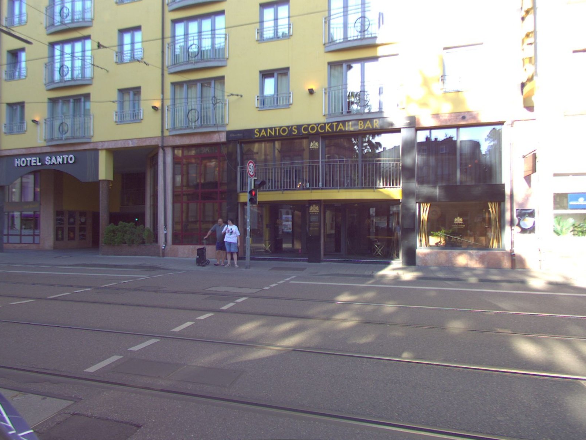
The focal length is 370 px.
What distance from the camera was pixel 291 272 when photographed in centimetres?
1237

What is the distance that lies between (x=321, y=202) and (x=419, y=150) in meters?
4.05

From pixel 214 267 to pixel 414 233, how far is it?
7.31 meters

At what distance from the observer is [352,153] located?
14326 mm

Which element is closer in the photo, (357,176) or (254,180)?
(254,180)

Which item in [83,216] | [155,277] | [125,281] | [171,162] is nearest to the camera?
[125,281]

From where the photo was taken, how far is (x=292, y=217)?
24160 mm

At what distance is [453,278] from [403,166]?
14.7 ft

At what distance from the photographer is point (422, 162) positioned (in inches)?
536

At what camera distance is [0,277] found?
10.6 meters

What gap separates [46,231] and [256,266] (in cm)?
1557

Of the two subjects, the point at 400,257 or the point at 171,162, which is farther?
the point at 171,162

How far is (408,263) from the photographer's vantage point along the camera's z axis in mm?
13157

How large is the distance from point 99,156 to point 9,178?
5.89m

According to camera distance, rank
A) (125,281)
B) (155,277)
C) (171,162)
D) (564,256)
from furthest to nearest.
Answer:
1. (171,162)
2. (564,256)
3. (155,277)
4. (125,281)

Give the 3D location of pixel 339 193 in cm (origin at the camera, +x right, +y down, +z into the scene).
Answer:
(172, -94, 1349)

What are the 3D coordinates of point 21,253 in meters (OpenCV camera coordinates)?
(-14.33, 1.72, 19.01)

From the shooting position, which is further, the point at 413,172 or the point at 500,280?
the point at 413,172

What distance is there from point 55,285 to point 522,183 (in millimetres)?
14420

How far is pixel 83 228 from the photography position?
23620mm

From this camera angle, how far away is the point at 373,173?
14.1 metres

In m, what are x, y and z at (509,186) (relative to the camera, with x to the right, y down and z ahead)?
(7.33, -1.11, 12.51)

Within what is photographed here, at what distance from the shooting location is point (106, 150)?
681 inches
